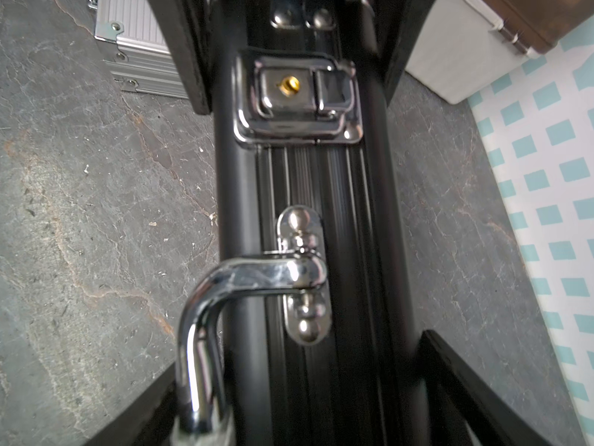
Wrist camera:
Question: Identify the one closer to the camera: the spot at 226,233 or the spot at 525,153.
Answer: spot at 226,233

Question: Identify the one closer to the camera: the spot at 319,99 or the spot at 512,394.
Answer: spot at 319,99

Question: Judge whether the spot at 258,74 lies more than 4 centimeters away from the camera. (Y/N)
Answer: Y

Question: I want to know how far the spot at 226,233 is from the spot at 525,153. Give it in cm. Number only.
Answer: 56.7

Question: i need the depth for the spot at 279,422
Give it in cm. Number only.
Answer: 7.1

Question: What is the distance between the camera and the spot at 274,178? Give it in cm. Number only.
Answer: 7.9

